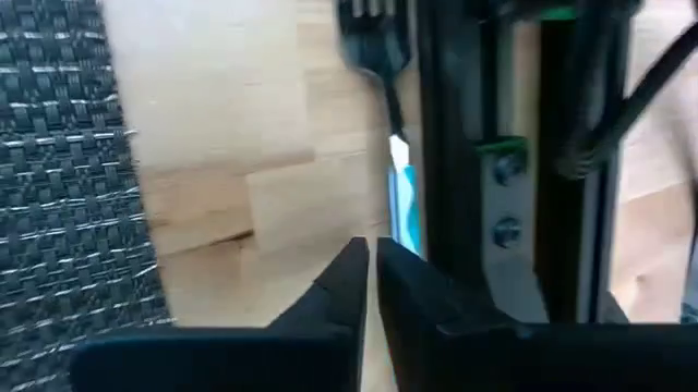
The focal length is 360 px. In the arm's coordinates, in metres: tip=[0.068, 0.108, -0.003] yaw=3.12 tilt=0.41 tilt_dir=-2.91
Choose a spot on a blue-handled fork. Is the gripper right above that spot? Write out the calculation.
Blue-handled fork: at (395, 163)
Going straight down, the gripper lands at: (367, 245)
Gap right in the picture ≈ 0.009 m
Gap up in the picture ≈ 0.026 m
Picture right, in the arm's axes = (cos(yaw), sin(yaw)) = (cos(3.12), sin(3.12)) = (-1.000, 0.022)
Picture up, in the arm's axes = (-sin(yaw), cos(yaw)) = (-0.022, -1.000)
Move = gap right × picture right + gap up × picture up = 0.009 × (-1.000, 0.022) + 0.026 × (-0.022, -1.000) = (-0.010, -0.026) m
New position = tip + move = (0.068, 0.108) + (-0.010, -0.026) = (0.058, 0.082) m
Length of the move = √((-0.010)² + (-0.026)²) = 0.028 m
Lined up (within 0.02 m)? 0.028 ≥ 0.02, so no
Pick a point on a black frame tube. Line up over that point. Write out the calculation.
Black frame tube: at (458, 130)
Going straight down, the gripper lands at: (367, 245)
Gap right in the picture ≈ 0.020 m
Gap up in the picture ≈ 0.038 m
Picture right, in the arm's axes = (cos(yaw), sin(yaw)) = (cos(3.12), sin(3.12)) = (-1.000, 0.022)
Picture up, in the arm's axes = (-sin(yaw), cos(yaw)) = (-0.022, -1.000)
Move = gap right × picture right + gap up × picture up = 0.020 × (-1.000, 0.022) + 0.038 × (-0.022, -1.000) = (-0.021, -0.038) m
New position = tip + move = (0.068, 0.108) + (-0.021, -0.038) = (0.047, 0.070) m
Length of the move = √((-0.021)² + (-0.038)²) = 0.043 m
Lined up already (within 0.02 m)? 0.043 ≥ 0.02, so no
